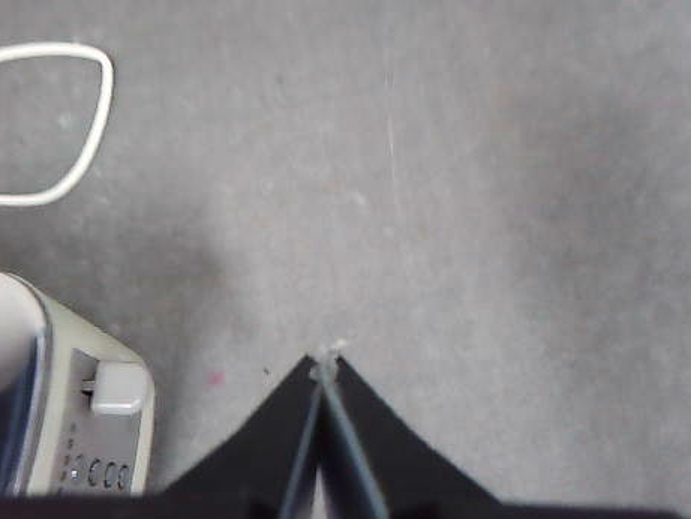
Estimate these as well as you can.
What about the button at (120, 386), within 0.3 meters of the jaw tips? Yep.
